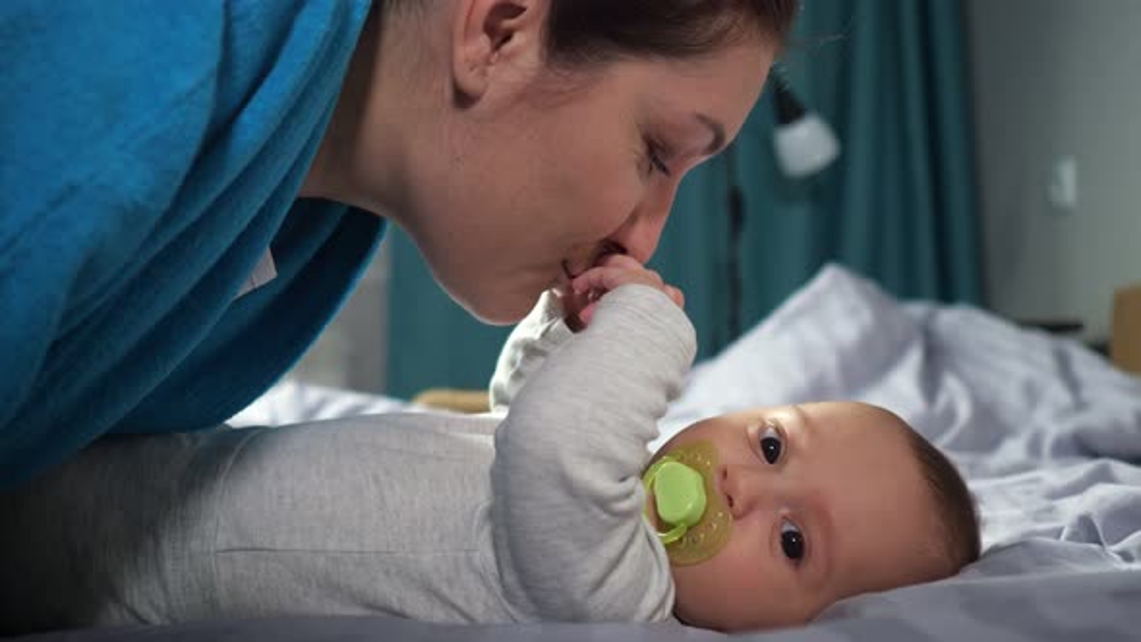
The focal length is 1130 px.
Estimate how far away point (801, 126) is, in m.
3.320
